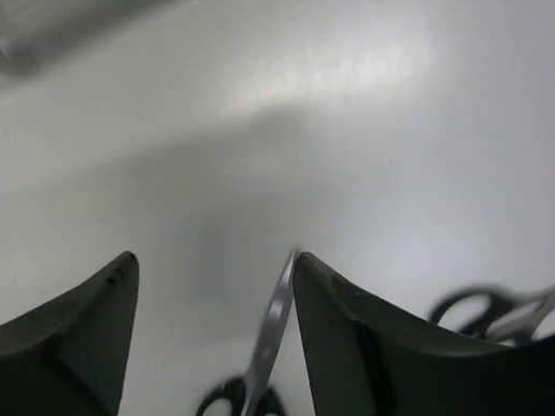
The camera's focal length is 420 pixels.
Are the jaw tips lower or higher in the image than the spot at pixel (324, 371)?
Higher.
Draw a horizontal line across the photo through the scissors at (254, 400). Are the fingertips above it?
Yes.
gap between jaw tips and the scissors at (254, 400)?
About 0.177 metres.
